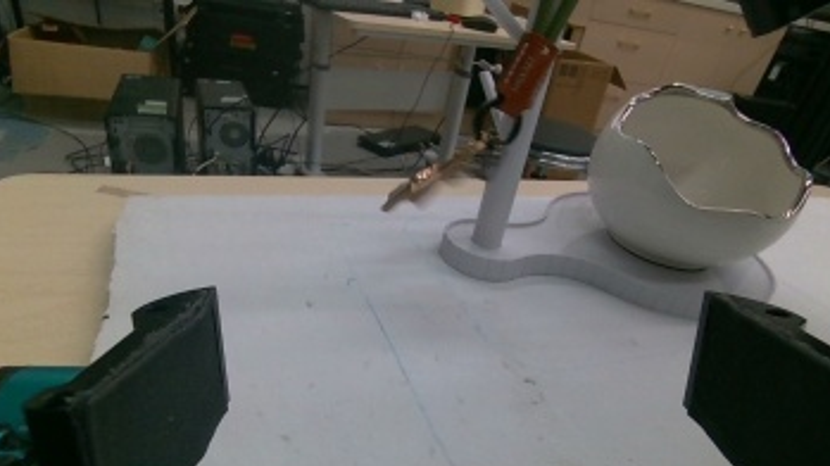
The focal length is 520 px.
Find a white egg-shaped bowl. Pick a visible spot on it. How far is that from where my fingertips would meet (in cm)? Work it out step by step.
Where the fingertips would meet: pixel (452, 313), depth ≈ 11.2 cm
White egg-shaped bowl: pixel (700, 184), depth ≈ 39.5 cm
Ahead = object depth - fingertip depth = 39.5 - 11.2 = 28.3 cm
Right of the fingertips ≈ 21.9 cm
Down from the fingertips ≈ -8.3 cm
Total distance = sqrt(ahead^2 + right^2 + down^2) = sqrt(28.3^2 + 21.9^2 + (-8.3)^2) = 36.7 cm
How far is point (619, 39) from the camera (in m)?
2.843
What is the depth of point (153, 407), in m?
0.067
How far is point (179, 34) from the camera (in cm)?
238.5
